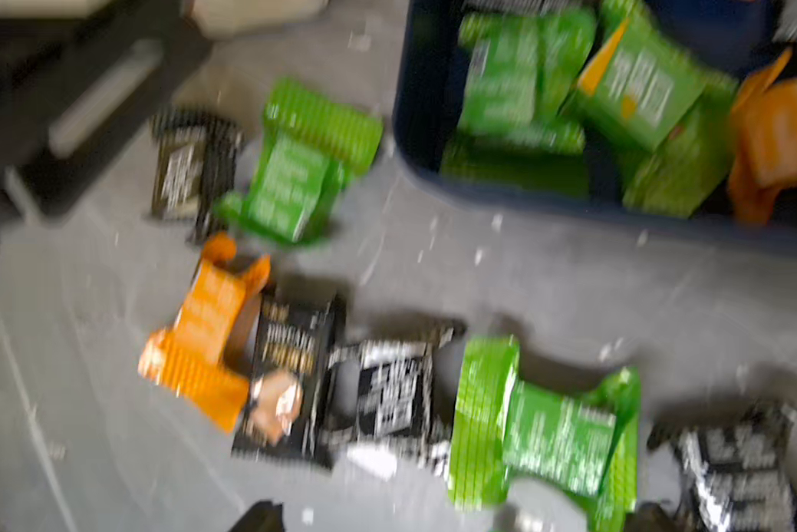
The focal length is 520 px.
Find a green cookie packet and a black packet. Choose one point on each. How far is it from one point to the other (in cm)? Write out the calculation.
Green cookie packet: at (319, 150), depth ≈ 26.2 cm
Black packet: at (202, 140), depth ≈ 27.5 cm
Gap across the image ≈ 6.6 cm
Depth gap = 27.5 − 26.2 = 1.3 cm
Straight-line distance = √(gap across the image² + depth gap²) = √(6.6² + 1.3²) = 6.7 cm
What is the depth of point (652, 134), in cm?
20.9
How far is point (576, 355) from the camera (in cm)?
23.1
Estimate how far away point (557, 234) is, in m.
0.24
